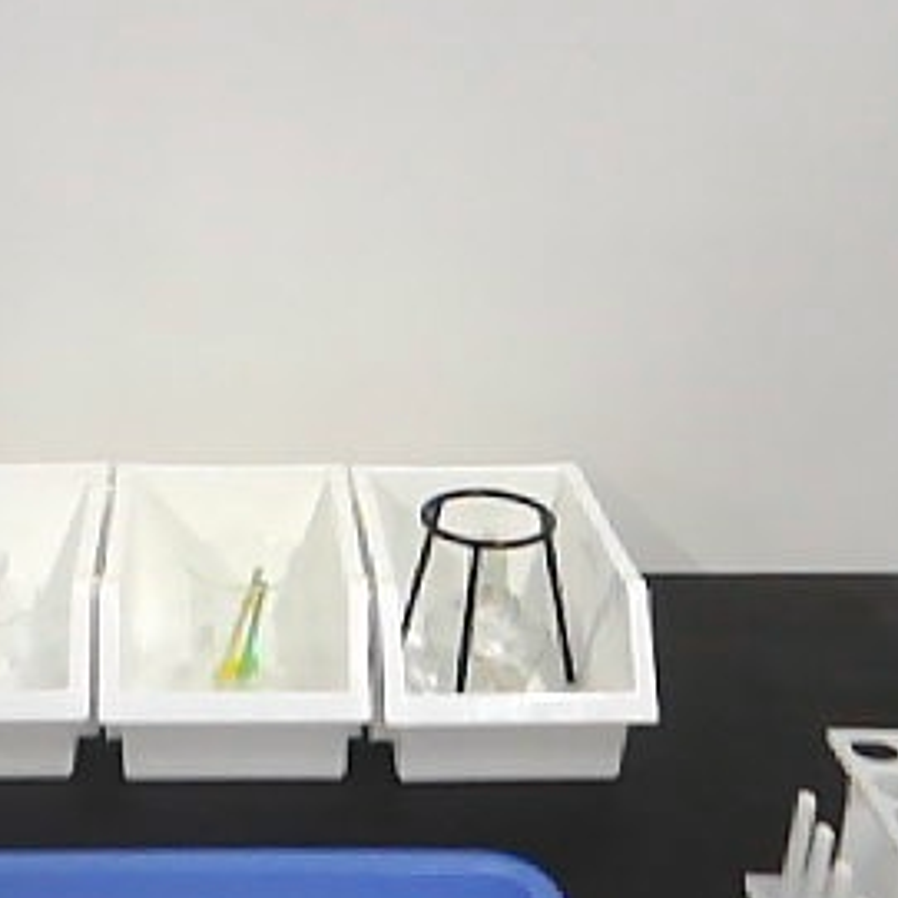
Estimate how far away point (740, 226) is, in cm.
112.2
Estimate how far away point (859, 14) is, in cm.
107.2
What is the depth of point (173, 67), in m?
1.07
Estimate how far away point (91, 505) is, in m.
1.11
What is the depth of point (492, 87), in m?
1.08
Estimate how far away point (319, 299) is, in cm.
113.7
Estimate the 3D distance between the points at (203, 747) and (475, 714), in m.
0.16
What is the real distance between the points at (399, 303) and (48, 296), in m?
0.24
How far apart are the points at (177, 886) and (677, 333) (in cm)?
55.3
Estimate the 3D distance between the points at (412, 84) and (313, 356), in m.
0.19
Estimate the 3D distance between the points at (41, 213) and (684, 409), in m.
0.47
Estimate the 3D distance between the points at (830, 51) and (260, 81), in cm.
37.2
